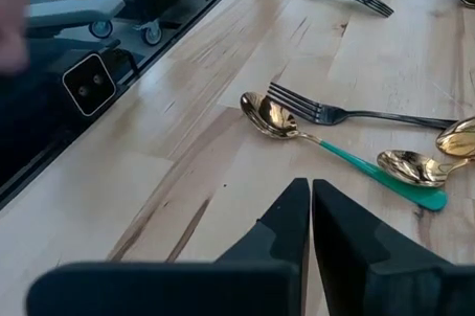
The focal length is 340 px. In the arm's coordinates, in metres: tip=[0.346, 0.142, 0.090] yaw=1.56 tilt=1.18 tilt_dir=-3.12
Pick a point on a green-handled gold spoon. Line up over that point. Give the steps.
Green-handled gold spoon: at (273, 120)
Where the gripper would land: (317, 313)
Offset right in the picture ~ -0.024 m
Offset up in the picture ~ 0.143 m
Picture right, in the arm's axes = (cos(yaw), sin(yaw)) = (cos(1.56), sin(1.56)) = (0.011, 1.000)
Picture up, in the arm's axes = (-sin(yaw), cos(yaw)) = (-1.000, 0.011)
Move = offset right * picture right + offset up * picture up = -0.024 * (0.011, 1.000) + 0.143 * (-1.000, 0.011) = (-0.143, -0.022) m
New position = tip + move = (0.346, 0.142) + (-0.143, -0.022) = (0.203, 0.120) m
Distance to move = sqrt((-0.143)**2 + (-0.022)**2) = 0.145 m
Lined up before moving (within 0.02 m)? 0.145 >= 0.02, so no
